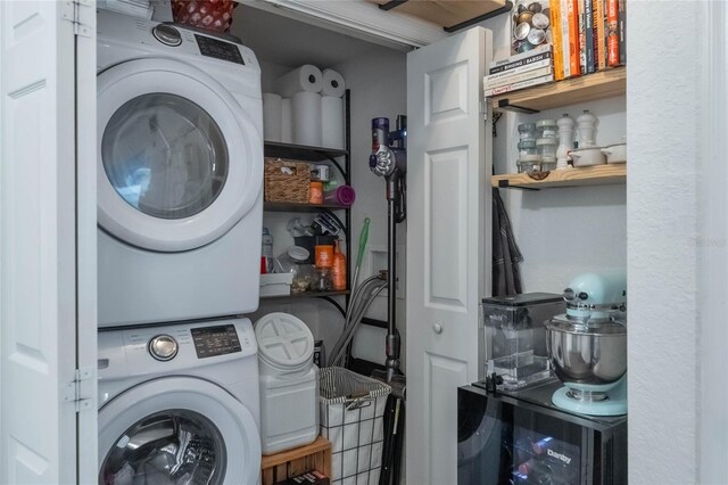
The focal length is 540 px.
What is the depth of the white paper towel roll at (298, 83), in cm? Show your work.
Endpoints: (274, 84), (322, 77)
Actual span: about 28.1 cm
Span in the image = sqrt((322 - 274)^2 + (84 - 77)^2) = 49 px
Distance from the camera = focal length * actual span / span in the image = 540 * 28.1 / 49 = 309.7 cm
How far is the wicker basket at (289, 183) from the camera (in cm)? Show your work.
Endpoints: (263, 180), (310, 180)
Actual span: about 24.5 cm
Span in the image = 310 - 263 = 47 px
Distance from the camera = focal length * actual span / span in the image = 540 * 24.5 / 47 = 281.5 cm
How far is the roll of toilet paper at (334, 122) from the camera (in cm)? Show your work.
Endpoints: (332, 96), (332, 149)
Actual span: about 30.8 cm
Span in the image = 149 - 96 = 53 px
Distance from the camera = focal length * actual span / span in the image = 540 * 30.8 / 53 = 313.8 cm
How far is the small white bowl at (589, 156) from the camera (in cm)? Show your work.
Endpoints: (569, 158), (605, 153)
Actual span: about 11.5 cm
Span in the image = sqrt((605 - 569)^2 + (158 - 153)^2) = 36 px
Distance from the camera = focal length * actual span / span in the image = 540 * 11.5 / 36 = 172.5 cm
